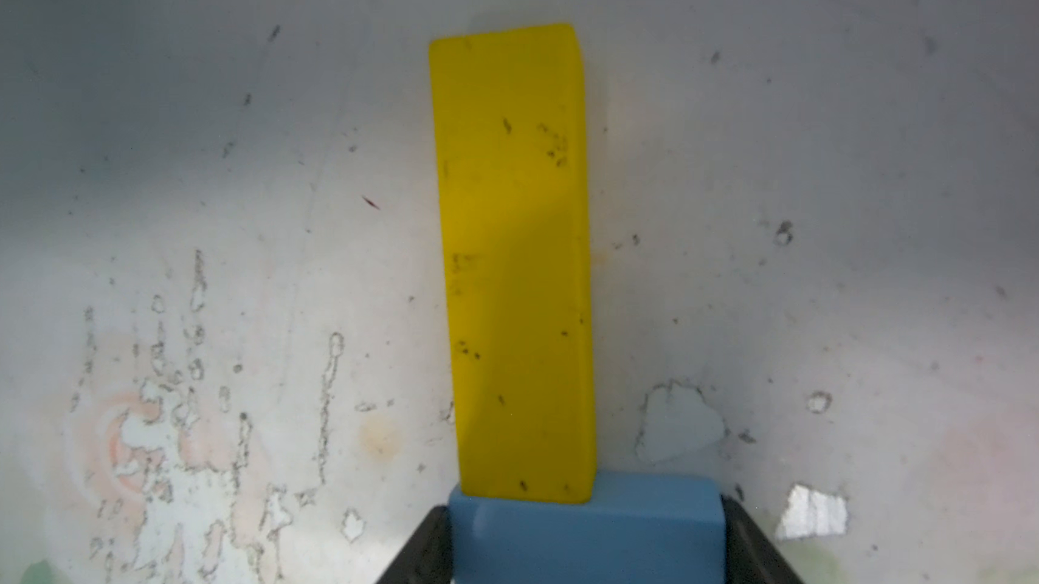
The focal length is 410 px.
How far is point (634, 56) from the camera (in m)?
0.085
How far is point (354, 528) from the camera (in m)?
0.112
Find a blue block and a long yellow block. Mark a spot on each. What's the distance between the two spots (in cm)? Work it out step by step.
Blue block: at (614, 564), depth ≈ 8.4 cm
Long yellow block: at (537, 432), depth ≈ 8.4 cm
Gap in the image plane ≈ 3.0 cm
Depth gap = 8.4 - 8.4 = 0.0 cm
Straight-line distance = √(gap in the image plane² + depth gap²) = √(3.0² + 0.0²) = 3.0 cm
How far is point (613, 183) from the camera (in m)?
0.089
